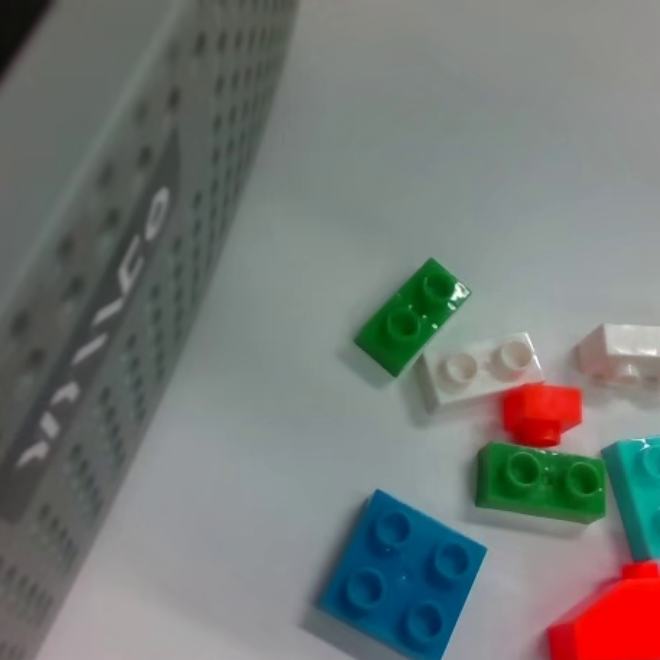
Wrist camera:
<question>Is the measured width of the blue block located at [402, 595] below 1 cm?</question>
<answer>no</answer>
<question>Is the width of the green block located at [413, 317] over 3 cm?</question>
<answer>no</answer>
<question>Looking through the camera, how would the green block located at [413, 317] have to move, left/right, up/down and forward/back, to end up at the blue block located at [402, 595]?</question>
<answer>left 0.5 cm; down 6.7 cm; back 2.5 cm</answer>
